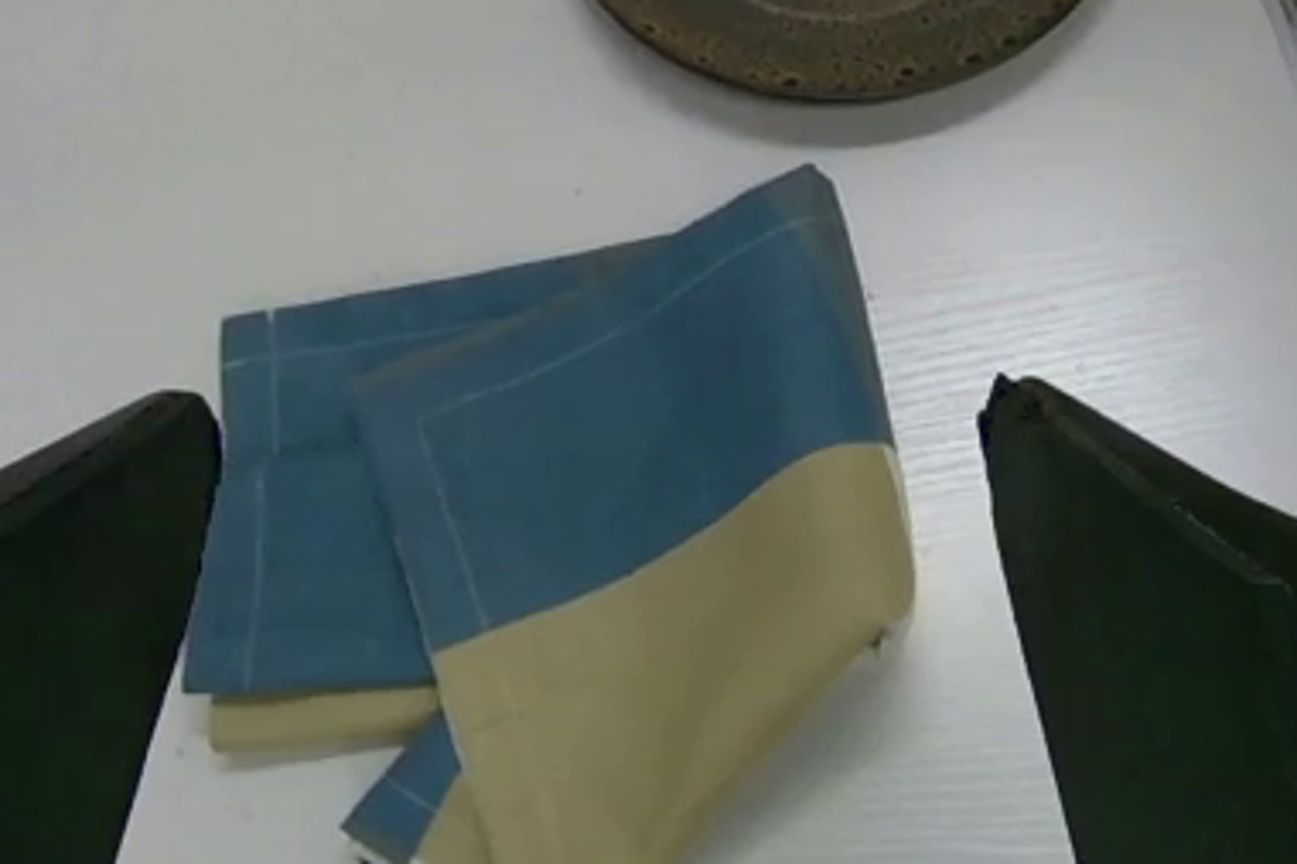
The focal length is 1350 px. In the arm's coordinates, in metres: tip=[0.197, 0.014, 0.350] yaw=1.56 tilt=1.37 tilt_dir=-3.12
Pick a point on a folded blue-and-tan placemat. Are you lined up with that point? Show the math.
Folded blue-and-tan placemat: pixel (571, 534)
Going straight down, the gripper lands at: (795, 776)
Offset right in the picture ≈ -0.069 m
Offset up in the picture ≈ 0.075 m
Picture right, in the arm's axes = (cos(yaw), sin(yaw)) = (cos(1.56), sin(1.56)) = (0.011, 1.000)
Picture up, in the arm's axes = (-sin(yaw), cos(yaw)) = (-1.000, 0.011)
Move = offset right × picture right + offset up × picture up = -0.069 × (0.011, 1.000) + 0.075 × (-1.000, 0.011) = (-0.076, -0.068) m
New position = tip + move = (0.197, 0.014) + (-0.076, -0.068) = (0.121, -0.054) m
Distance to move = √((-0.076)² + (-0.068)²) = 0.102 m
Lined up (within 0.02 m)? 0.102 ≥ 0.02, so no
